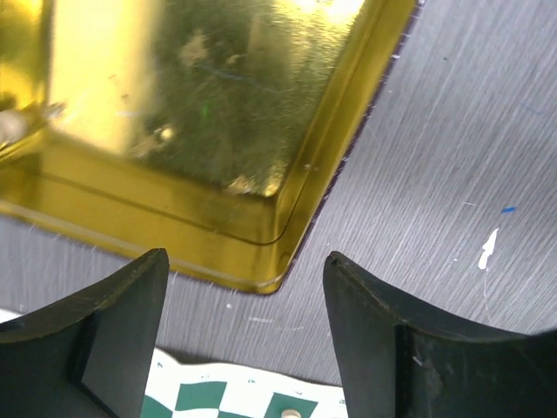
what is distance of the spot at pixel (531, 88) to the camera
19.2 centimetres, roughly.
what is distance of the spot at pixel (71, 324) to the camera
7.2 centimetres, roughly.
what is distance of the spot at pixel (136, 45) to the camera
17.8 centimetres, roughly.
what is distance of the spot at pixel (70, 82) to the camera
18.5 centimetres, roughly.
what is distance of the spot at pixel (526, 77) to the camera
18.9 centimetres, roughly.
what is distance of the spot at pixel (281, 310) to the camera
25.6 centimetres, roughly.
